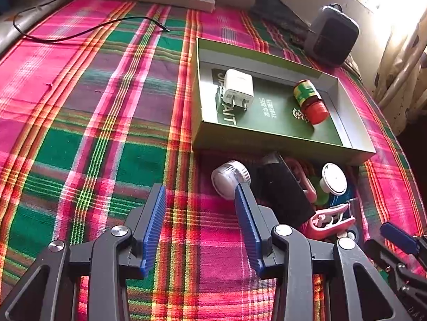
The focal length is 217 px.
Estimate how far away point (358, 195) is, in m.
0.206
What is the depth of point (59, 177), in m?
0.142
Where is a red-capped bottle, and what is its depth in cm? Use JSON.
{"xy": [310, 102], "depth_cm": 25.1}
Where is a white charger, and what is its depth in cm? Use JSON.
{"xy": [237, 88], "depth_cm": 22.9}
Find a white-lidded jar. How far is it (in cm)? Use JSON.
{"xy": [228, 179], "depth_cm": 15.5}
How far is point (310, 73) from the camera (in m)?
0.293
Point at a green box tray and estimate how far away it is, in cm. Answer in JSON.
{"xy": [273, 146], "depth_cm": 18.8}
